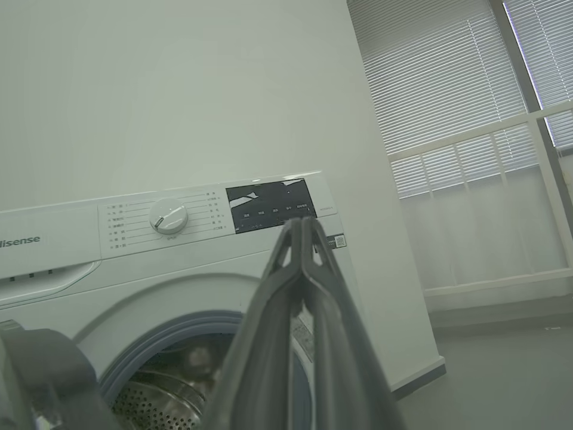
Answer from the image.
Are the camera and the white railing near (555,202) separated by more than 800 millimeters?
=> Yes
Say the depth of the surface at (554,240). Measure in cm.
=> 125 centimeters
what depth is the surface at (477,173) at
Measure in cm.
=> 140 centimeters
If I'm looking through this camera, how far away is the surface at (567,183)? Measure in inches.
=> 48 inches
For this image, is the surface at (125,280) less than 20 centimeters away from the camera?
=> No
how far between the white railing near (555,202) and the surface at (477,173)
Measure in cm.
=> 37 centimeters
